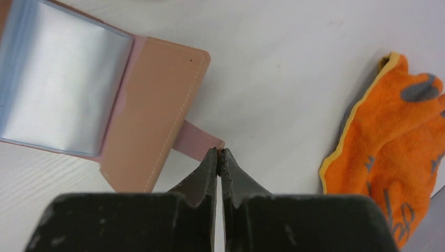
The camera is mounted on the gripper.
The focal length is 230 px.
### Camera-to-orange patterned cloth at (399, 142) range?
Roughly 0.261 meters.

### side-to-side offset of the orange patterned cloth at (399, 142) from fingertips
Right 0.208 meters.

